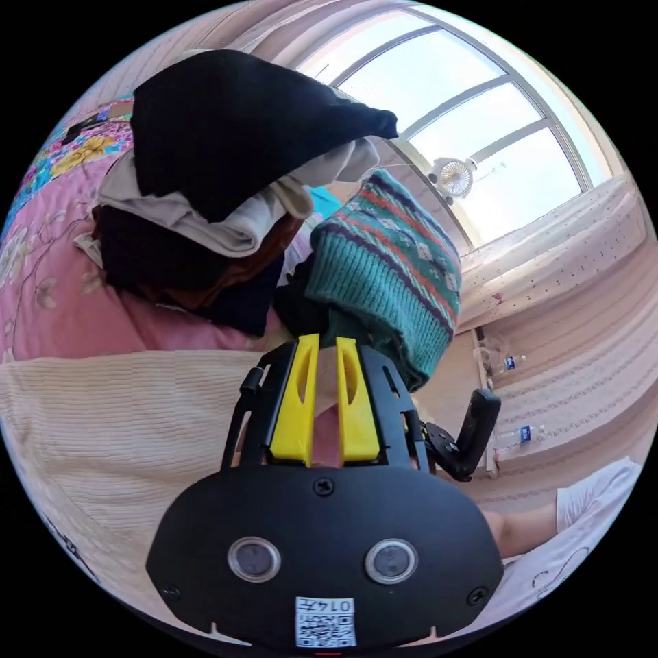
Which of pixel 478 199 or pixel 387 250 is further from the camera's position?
pixel 478 199

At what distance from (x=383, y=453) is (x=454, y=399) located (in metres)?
1.349

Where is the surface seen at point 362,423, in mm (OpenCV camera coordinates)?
(12, 35, 71)

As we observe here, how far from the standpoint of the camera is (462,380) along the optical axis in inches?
44.09

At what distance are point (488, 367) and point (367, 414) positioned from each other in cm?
143.3

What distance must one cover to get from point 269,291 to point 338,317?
0.112 metres

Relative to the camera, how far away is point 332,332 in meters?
0.277

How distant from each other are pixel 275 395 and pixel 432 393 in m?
1.447

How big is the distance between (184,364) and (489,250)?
1.517m

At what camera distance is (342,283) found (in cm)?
24.2

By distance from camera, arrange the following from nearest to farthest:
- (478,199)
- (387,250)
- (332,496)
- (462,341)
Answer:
(332,496) < (387,250) < (478,199) < (462,341)

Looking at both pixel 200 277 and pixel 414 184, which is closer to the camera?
pixel 200 277

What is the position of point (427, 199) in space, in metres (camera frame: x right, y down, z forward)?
(0.616, -0.878, 0.977)

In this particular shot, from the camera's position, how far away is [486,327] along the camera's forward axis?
1.233 m

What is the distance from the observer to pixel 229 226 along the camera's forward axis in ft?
0.460

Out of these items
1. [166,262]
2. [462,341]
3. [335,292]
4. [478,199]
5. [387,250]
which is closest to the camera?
[166,262]

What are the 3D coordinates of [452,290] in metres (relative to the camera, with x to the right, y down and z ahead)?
(0.241, -0.090, 0.339)

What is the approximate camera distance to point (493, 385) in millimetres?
963

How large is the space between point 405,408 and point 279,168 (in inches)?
7.74

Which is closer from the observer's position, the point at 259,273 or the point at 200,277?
the point at 200,277

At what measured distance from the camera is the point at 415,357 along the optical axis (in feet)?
0.875

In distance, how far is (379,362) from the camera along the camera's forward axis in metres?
0.100

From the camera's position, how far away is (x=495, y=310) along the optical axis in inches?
43.46
